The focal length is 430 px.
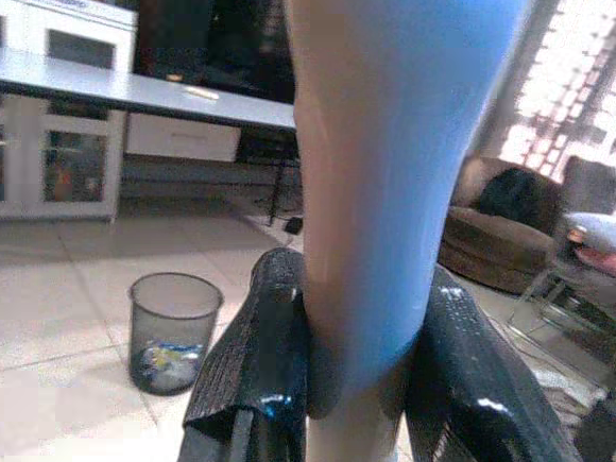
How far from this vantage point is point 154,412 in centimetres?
100.3

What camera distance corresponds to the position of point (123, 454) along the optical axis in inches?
35.23

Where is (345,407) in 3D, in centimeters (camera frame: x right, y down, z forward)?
(0.7, 3.1, 7.6)

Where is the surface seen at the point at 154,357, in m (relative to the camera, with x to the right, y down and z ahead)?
(-0.361, 0.298, 1.018)

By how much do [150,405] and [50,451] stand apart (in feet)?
0.70

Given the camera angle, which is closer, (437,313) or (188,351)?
(437,313)

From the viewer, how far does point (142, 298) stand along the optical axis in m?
1.09

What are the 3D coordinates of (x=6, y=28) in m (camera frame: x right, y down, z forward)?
(-0.917, -0.618, 1.330)

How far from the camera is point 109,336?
1.20m

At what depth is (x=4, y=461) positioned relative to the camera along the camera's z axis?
32.74 inches

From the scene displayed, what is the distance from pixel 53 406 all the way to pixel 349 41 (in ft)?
3.70

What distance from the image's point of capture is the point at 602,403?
3.334 feet

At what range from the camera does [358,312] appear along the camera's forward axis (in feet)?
0.20

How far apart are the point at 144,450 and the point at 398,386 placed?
1013mm

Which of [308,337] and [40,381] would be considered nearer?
[308,337]

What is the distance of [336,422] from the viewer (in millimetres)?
79

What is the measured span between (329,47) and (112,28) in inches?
67.57

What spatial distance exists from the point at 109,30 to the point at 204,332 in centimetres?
112.8

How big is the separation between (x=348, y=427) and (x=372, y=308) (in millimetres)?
31

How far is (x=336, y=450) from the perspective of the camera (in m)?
0.08
